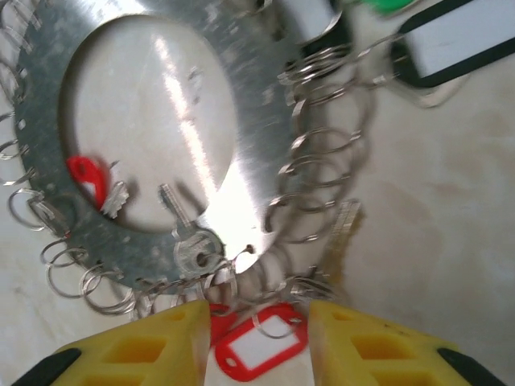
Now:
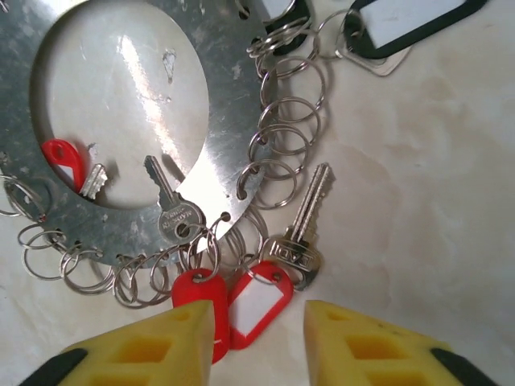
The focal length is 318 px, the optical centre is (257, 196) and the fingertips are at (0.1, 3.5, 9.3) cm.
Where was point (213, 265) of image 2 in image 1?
[232, 300]
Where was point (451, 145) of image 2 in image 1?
[505, 188]
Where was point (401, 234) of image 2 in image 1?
[441, 281]
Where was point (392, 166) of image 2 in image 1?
[434, 205]
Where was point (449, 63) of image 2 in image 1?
[509, 96]
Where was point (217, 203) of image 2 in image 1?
[242, 234]
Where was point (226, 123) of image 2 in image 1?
[253, 151]
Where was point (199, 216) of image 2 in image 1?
[217, 247]
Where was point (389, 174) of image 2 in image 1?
[430, 214]
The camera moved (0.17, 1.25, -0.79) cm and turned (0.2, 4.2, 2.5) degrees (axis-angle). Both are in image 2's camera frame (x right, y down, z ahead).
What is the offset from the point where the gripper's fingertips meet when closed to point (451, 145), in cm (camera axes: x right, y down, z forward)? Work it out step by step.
Match in image 1: (505, 188)
Lens distortion: small
With the camera's turn undone = (505, 188) rotated by (-0.2, -4.2, -2.5) degrees = (469, 180)
Parallax in y = 180 - 145 = 35 px
Pixels from centre = 180 - 196 = -16 px
Depth = (focal length · move down - pixels from centre · move ahead) / parallax = (318 · 1.25 - (-16) · (-0.79)) / 35 = (397.5 - 12.64) / 35 = 384.86 / 35 = 11.0 cm
Right of the camera = (x - centre x) · depth / focal length = (451 - 257) · 11.0 / 318 = 6.7 cm
Down from the camera = (y - centre y) · depth / focal length = (145 - 196) · 11.0 / 318 = -1.8 cm
From the fingertips = (right, down, depth) - fingertips = (6.7, -1.8, 11.0) - (0.1, 3.5, 9.3) = (6.6, -5.3, 1.7) cm
Between the fingers? no
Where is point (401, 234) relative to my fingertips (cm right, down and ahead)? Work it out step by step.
Match in image 1: (441, 281)
Lens distortion: small
With the camera's turn undone = (441, 281) rotated by (-0.2, -4.2, -2.5) degrees = (415, 272)
Parallax in y = 272 - 234 = 38 px
Pixels from centre = 272 - 196 = 76 px
Depth = (focal length · move down - pixels from centre · move ahead) / parallax = (318 · 1.25 - 76 · (-0.79)) / 38 = (397.5 - (-60.04)) / 38 = 457.54 / 38 = 12.0 cm
Right of the camera = (x - centre x) · depth / focal length = (401 - 257) · 12.0 / 318 = 5.4 cm
Down from the camera = (y - centre y) · depth / focal length = (234 - 196) · 12.0 / 318 = 1.4 cm
From the fingertips = (right, down, depth) - fingertips = (5.4, 1.4, 12.0) - (0.1, 3.5, 9.3) = (5.3, -2.1, 2.7) cm
Between the fingers? no
